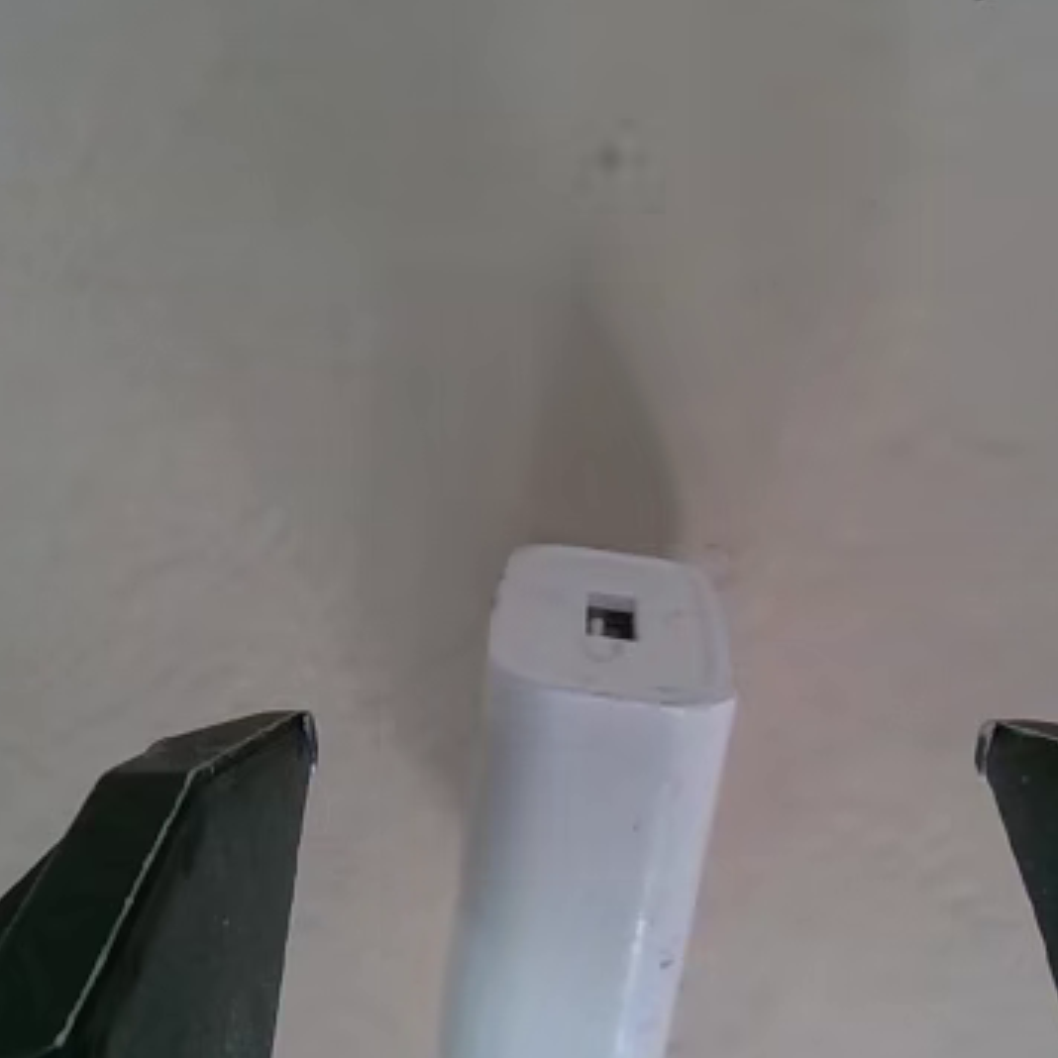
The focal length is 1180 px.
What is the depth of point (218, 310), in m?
0.131
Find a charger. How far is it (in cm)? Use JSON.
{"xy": [592, 821], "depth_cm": 10.9}
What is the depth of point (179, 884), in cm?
7.1
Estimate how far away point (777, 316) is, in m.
0.128
